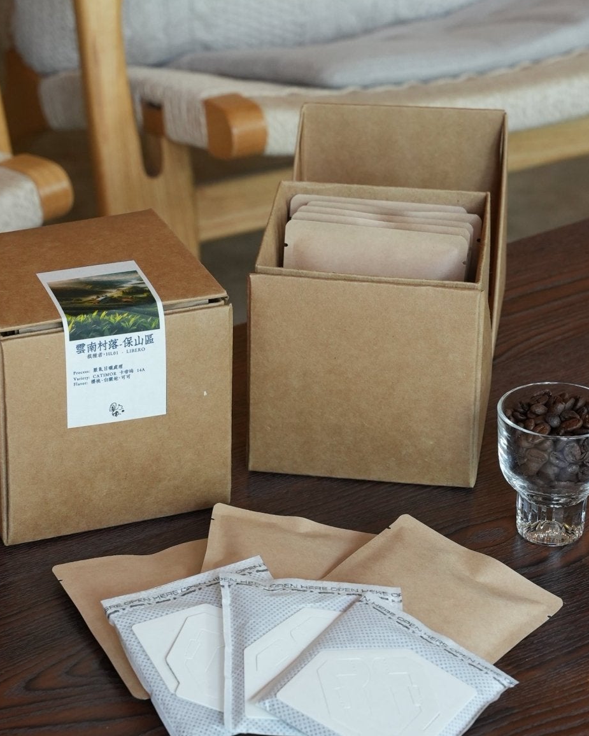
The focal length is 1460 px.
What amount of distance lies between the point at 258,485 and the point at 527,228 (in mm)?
1432

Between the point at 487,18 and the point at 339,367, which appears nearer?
the point at 339,367

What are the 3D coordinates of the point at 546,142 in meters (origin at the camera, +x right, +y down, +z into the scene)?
(0.29, -0.26, 1.71)

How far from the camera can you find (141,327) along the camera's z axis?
2.57 ft

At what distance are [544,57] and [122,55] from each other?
1.60 ft

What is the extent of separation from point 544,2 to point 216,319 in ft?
4.07

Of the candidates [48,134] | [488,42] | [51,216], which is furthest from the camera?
[48,134]

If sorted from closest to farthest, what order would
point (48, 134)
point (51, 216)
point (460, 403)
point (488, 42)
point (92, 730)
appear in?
1. point (92, 730)
2. point (460, 403)
3. point (51, 216)
4. point (488, 42)
5. point (48, 134)

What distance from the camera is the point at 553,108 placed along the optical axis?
5.27 feet

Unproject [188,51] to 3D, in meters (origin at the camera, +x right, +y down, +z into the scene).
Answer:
(-0.13, -0.40, 1.87)

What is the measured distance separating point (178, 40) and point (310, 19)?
17 centimetres

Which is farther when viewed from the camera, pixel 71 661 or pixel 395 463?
pixel 395 463

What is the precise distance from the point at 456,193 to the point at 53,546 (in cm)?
35

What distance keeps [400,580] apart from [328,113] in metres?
0.40

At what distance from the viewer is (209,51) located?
1863 millimetres

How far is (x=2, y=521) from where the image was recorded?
795mm

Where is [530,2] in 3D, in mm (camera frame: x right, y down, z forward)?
(310, -481, 1944)

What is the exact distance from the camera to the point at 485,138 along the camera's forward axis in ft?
3.34

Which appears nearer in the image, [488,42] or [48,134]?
[488,42]

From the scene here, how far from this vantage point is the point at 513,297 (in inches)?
43.5

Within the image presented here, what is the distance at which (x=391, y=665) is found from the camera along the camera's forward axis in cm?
69

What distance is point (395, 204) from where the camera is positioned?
958 mm

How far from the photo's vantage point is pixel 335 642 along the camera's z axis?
0.70 m
